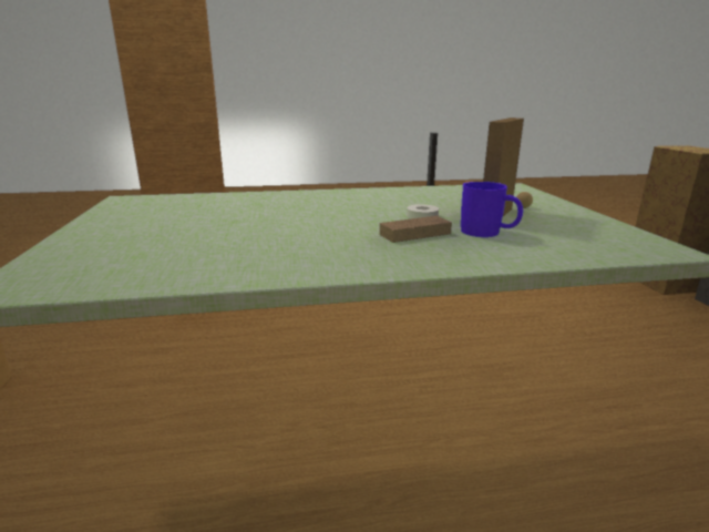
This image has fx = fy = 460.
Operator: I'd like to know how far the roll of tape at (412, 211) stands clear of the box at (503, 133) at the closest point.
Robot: ~9cm
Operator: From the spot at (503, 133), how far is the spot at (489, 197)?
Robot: ~14cm
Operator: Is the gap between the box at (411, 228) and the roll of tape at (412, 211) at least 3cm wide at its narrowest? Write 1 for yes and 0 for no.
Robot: 1
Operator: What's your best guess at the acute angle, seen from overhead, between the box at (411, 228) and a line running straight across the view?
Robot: ~25°
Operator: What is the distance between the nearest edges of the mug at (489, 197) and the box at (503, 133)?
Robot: ~2cm
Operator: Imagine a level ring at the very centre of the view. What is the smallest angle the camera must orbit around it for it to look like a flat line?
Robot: ~21°
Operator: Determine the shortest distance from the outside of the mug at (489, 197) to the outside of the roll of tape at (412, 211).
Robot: ~8cm
